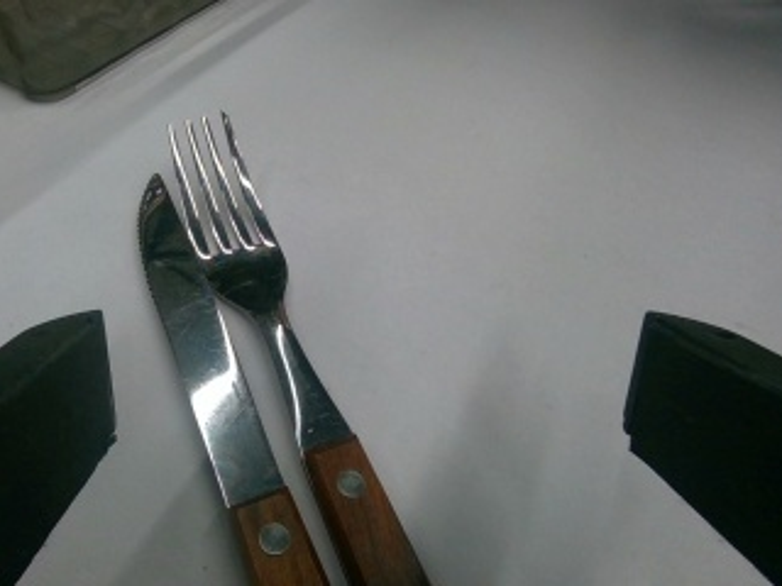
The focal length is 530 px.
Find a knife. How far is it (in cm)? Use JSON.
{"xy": [279, 553], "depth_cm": 10.2}
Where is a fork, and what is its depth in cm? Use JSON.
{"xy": [230, 238], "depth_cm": 15.9}
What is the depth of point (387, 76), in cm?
22.4
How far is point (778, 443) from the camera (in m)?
0.06
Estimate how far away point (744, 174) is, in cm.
20.8
